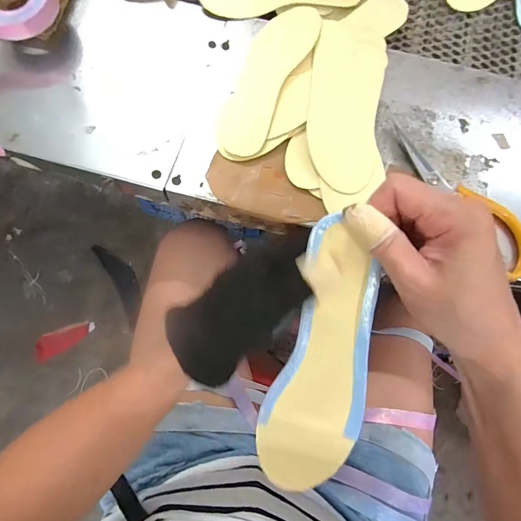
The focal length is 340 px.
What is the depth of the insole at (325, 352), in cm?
22.5
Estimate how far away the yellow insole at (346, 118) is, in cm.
36.1
